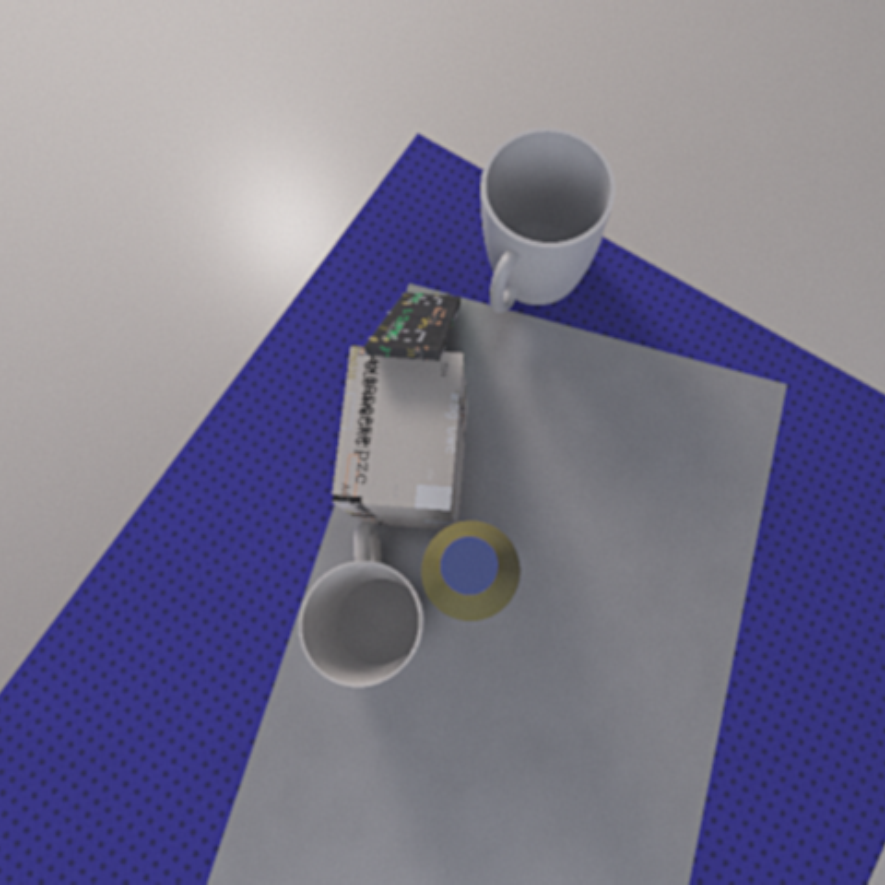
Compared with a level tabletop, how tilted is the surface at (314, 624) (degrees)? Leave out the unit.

86

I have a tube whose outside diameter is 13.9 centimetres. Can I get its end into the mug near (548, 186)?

No.

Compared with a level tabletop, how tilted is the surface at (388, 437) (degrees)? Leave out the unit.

0

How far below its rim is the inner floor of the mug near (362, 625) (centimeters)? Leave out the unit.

8.0

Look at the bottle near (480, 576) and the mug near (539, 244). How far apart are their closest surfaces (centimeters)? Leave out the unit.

16.2

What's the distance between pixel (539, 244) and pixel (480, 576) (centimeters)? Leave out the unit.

22.5

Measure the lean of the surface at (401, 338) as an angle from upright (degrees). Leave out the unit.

37

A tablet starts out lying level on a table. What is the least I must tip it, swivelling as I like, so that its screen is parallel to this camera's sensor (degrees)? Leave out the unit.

14

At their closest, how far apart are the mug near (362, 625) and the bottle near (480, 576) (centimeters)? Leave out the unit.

0.7

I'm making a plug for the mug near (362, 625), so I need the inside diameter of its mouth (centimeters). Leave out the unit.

7.1

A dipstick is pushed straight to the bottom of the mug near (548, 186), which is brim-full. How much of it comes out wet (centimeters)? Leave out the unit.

10.4

